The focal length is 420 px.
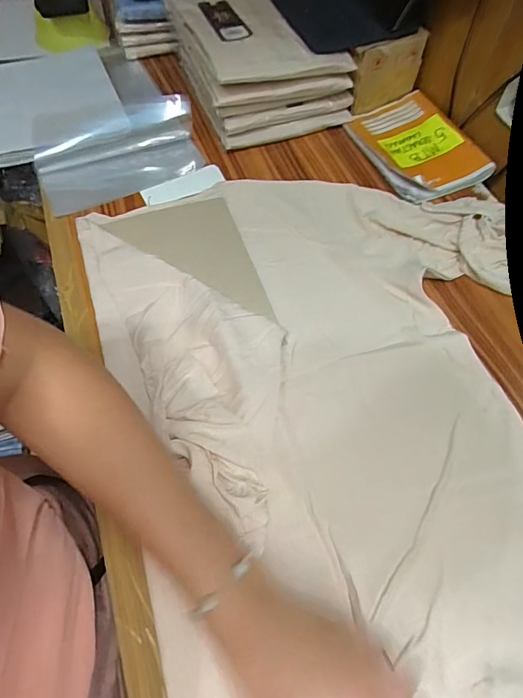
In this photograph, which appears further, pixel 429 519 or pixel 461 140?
pixel 461 140

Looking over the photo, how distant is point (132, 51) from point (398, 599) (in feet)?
3.103

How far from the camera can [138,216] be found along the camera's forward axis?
58.2 centimetres

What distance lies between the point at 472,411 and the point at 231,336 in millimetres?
269

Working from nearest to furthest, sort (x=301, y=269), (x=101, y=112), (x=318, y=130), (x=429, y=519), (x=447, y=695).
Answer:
(x=447, y=695), (x=429, y=519), (x=301, y=269), (x=101, y=112), (x=318, y=130)

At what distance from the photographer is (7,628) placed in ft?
0.731

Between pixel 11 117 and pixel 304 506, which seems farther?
pixel 11 117

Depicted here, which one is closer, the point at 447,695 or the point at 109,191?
the point at 447,695

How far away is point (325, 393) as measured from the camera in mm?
457

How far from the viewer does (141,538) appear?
26.3cm

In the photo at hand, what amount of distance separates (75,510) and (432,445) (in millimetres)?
385

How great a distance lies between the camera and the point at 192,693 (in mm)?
331

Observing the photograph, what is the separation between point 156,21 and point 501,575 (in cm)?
93.9

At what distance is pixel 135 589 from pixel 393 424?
0.291m

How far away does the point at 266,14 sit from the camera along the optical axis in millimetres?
620

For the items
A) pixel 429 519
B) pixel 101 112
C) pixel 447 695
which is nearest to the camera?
pixel 447 695

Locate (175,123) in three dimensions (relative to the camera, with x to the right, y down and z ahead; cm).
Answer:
(-13.1, -34.4, 64.5)

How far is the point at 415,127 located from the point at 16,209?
2.051ft

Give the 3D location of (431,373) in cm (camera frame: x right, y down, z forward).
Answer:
(18.9, 2.7, 46.8)

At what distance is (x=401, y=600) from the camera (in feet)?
1.199

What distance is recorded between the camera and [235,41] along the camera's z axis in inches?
23.24

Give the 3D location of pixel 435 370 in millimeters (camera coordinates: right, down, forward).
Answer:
(194, 24, 469)

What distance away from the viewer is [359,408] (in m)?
0.448
